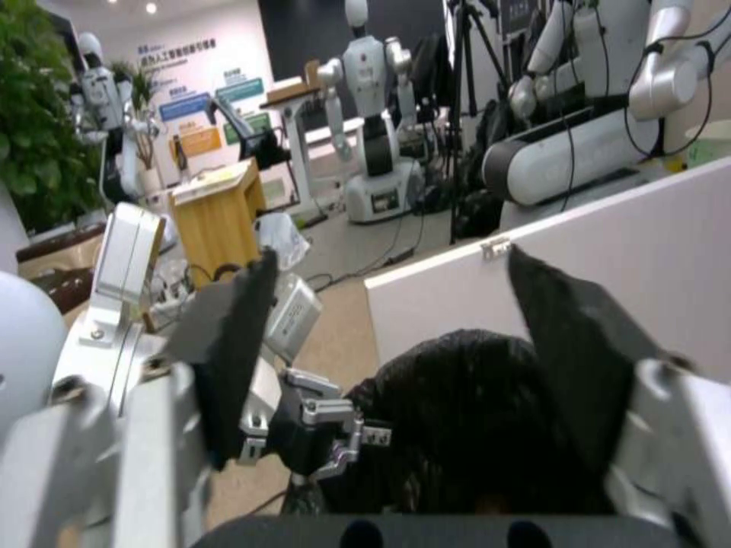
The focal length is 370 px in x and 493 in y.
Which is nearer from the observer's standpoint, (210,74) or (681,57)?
(681,57)

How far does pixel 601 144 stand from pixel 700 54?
261 millimetres

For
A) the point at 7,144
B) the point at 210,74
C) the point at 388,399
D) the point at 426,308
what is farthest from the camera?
the point at 210,74

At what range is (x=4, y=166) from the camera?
215.7 centimetres

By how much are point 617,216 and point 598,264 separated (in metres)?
0.063

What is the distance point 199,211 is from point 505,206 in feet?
4.575

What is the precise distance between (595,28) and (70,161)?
3.114 meters

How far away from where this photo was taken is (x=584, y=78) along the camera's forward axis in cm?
125.2

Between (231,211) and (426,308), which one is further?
(231,211)

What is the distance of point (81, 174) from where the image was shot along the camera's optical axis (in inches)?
104.75

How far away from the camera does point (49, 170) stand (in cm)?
236.2

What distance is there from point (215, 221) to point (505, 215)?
1329 millimetres

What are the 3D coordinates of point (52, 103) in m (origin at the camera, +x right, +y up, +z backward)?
(-2.206, 0.888, -2.582)

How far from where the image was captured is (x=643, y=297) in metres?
0.634

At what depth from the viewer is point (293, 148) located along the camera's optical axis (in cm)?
275.1

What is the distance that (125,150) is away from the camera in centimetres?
293.8

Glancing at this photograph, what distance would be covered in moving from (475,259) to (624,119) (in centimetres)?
91.9

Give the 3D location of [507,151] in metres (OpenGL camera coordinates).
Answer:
(0.461, 0.298, -1.209)

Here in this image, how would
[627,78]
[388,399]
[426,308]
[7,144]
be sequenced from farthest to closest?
[7,144]
[627,78]
[426,308]
[388,399]

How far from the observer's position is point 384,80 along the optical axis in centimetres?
230.3

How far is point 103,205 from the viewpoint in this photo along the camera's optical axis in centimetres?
286.6

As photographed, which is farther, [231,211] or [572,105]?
[231,211]

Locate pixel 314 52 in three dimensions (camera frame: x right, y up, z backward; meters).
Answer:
(-0.766, 2.403, -5.384)
